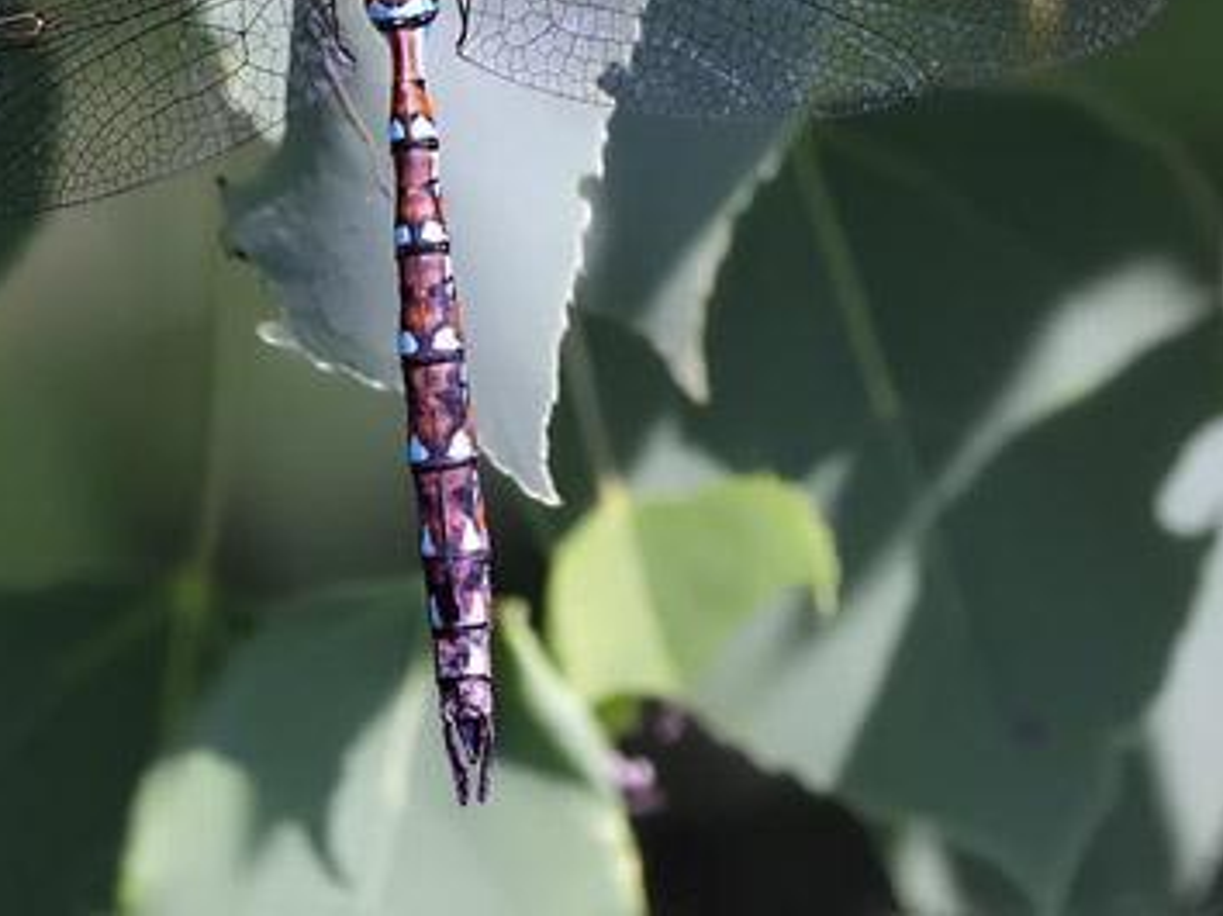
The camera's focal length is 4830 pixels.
[request] Camera-to-pixel (485,312) range? Give it in centimetres. A rough figure will do.
[reply] Roughly 26cm
[request] Compute the depth of the green leaf located at (969,464) in camera coordinates. Give it in centimetres. A rough figure will do.
[reply] Roughly 31cm
[request] please estimate depth for pixel (354,447)
Give it in centimetres. A rough figure will do.
[reply] Roughly 36cm
[request] I'd like the distance from the camera to pixel (1197,423). Give it in centimetres. A rough figure will do.
[reply] Roughly 32cm
